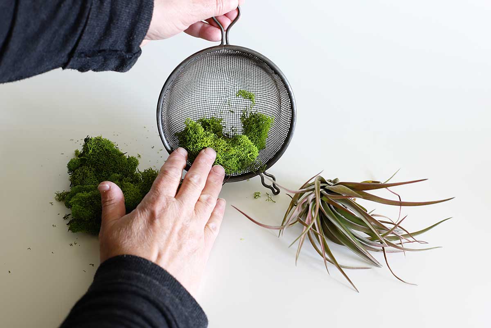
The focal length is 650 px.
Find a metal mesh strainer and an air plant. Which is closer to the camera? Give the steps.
Metal mesh strainer: at (220, 99), depth ≈ 64.6 cm
Air plant: at (348, 221), depth ≈ 58.2 cm
Comparison: 58.2 < 64.6
Closer to the camera: air plant
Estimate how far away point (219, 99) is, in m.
0.65
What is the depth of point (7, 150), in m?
0.66
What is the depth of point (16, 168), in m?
0.65
